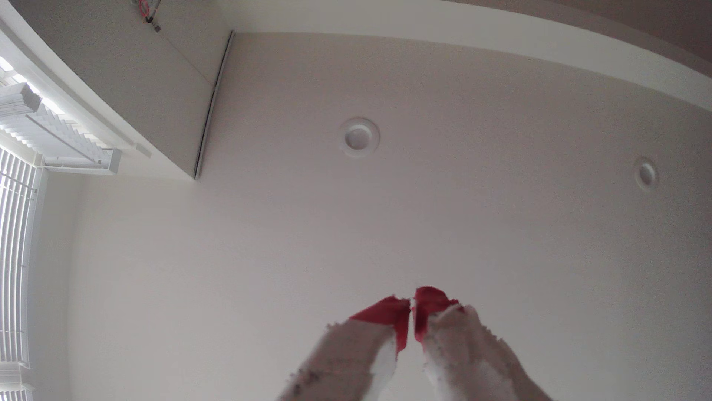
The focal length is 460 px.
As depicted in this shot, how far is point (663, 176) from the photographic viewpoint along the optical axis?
101.6 centimetres

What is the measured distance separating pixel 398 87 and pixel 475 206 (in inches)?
13.34

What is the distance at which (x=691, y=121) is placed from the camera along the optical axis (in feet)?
3.461

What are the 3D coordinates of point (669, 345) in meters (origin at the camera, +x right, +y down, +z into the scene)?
(0.795, 0.367, 0.918)

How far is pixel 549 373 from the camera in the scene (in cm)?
92.1

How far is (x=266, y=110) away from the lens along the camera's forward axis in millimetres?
1063

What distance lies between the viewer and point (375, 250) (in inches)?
38.95

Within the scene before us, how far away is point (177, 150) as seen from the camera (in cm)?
92.3

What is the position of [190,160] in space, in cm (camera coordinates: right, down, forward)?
(-42.6, -11.4, 98.9)

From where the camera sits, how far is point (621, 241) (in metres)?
0.983

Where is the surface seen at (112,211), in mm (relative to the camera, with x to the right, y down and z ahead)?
(-687, 5, 1022)

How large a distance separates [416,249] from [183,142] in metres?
0.574

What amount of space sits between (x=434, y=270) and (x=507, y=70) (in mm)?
539

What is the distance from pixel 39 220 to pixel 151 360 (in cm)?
58.1

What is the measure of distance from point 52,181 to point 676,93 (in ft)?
6.321

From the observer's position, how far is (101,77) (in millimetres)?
616

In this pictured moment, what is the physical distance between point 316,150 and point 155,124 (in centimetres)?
38.3

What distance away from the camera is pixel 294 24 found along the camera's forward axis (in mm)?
1083
